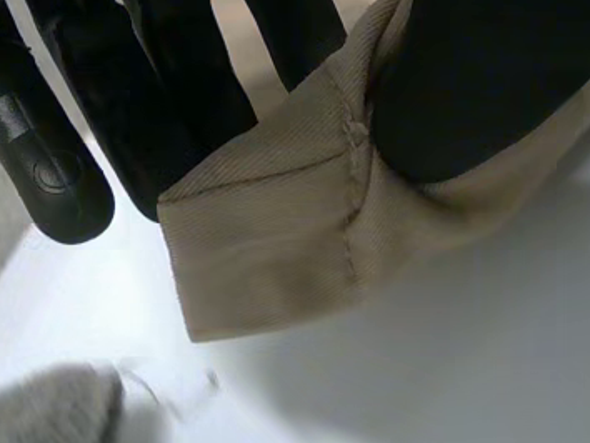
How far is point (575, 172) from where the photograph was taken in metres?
0.15

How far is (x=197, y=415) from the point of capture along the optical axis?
7.72 inches

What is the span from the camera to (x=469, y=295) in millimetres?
152

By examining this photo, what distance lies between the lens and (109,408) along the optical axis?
0.18m

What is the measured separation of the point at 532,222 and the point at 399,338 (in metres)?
0.04

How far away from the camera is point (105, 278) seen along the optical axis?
0.32 m

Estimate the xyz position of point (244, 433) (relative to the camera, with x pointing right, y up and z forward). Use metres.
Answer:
(-0.014, -0.058, 0.177)

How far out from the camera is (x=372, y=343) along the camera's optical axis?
0.539ft

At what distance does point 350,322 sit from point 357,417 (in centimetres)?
2.7

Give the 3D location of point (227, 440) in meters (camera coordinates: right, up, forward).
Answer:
(-0.019, -0.061, 0.180)

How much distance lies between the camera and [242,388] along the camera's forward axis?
0.618ft

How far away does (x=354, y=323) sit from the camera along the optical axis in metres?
0.17

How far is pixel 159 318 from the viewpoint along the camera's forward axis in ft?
0.82

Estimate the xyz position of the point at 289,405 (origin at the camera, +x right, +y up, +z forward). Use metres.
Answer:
(-0.002, -0.048, 0.172)
